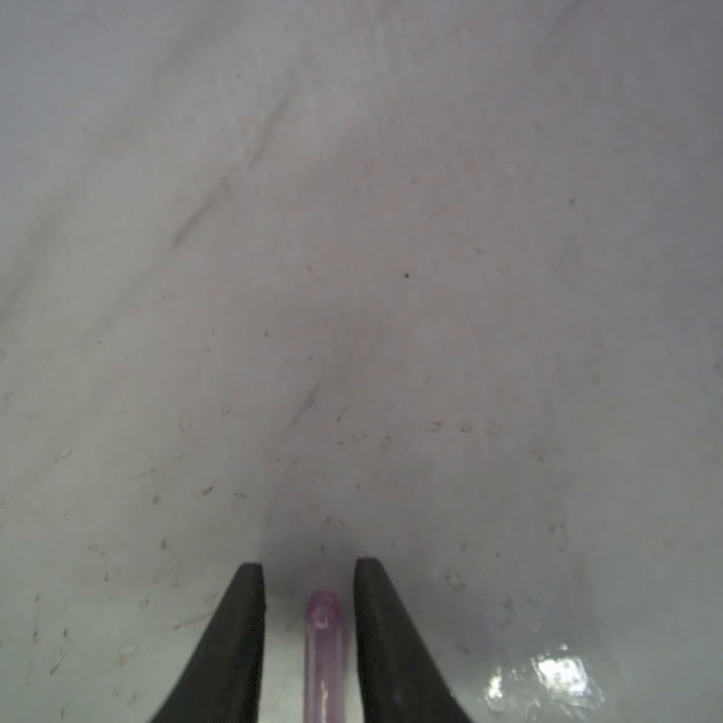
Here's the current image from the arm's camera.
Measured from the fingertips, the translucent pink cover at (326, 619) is 1.0 cm away.
